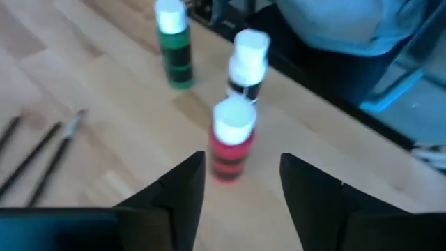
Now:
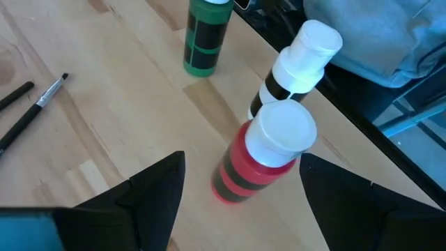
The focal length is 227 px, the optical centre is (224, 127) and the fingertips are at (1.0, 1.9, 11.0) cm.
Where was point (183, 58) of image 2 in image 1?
[166, 77]
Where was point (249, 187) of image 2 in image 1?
[232, 164]
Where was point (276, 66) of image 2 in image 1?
[229, 70]
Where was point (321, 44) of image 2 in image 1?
[253, 47]
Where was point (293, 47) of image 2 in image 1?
[235, 53]
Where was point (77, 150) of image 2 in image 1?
[100, 165]
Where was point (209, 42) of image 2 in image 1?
[181, 61]
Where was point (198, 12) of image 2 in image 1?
[164, 42]
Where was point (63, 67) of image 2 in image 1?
[77, 106]
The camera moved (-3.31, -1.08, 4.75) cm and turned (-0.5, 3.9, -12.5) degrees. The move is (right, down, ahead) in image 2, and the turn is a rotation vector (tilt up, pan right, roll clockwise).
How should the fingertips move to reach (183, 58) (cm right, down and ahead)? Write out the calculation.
In image 1: (166, 77)
Lens distortion: small
Corrected for the turn = (166, 77) rotated by (0.5, -3.9, 12.5) degrees = (162, 61)
Disparity in x = 162 - 183 = -21 px
Pixels from centre = 162 - 224 = -62 px
Depth = (focal length * move right - pixels from centre * move ahead) / disparity = (227 * (-3.31) - (-62) * 4.75) / (-21) = (-751.37 - (-294.5)) / (-21) = -456.87 / (-21) = 21.8 cm
Right of the camera = (x - centre x) * depth / focal length = (183 - 224) * 21.8 / 227 = -3.9 cm
Down from the camera = (y - centre y) * depth / focal length = (58 - 127) * 21.8 / 227 = -6.6 cm
Offset = (right, down, depth) - fingertips = (-3.9, -6.6, 21.8) - (1.0, 1.9, 11.0) = (-4.9, -8.5, 10.8) cm
Is that point where the fingertips would close? no
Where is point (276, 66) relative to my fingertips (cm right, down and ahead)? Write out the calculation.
In image 1: (229, 70)
Lens distortion: small
Corrected for the turn = (229, 70) rotated by (0.5, -3.9, 12.5) degrees = (226, 69)
Disparity in x = 226 - 276 = -50 px
Pixels from centre = 226 - 224 = 2 px
Depth = (focal length * move right - pixels from centre * move ahead) / disparity = (227 * (-3.31) - 2 * 4.75) / (-50) = (-751.37 - 9.5) / (-50) = -760.87 / (-50) = 15.2 cm
Right of the camera = (x - centre x) * depth / focal length = (276 - 224) * 15.2 / 227 = 3.5 cm
Down from the camera = (y - centre y) * depth / focal length = (66 - 127) * 15.2 / 227 = -4.1 cm
Offset = (right, down, depth) - fingertips = (3.5, -4.1, 15.2) - (1.0, 1.9, 11.0) = (2.5, -6.0, 4.2) cm
Is that point where the fingertips would close? no
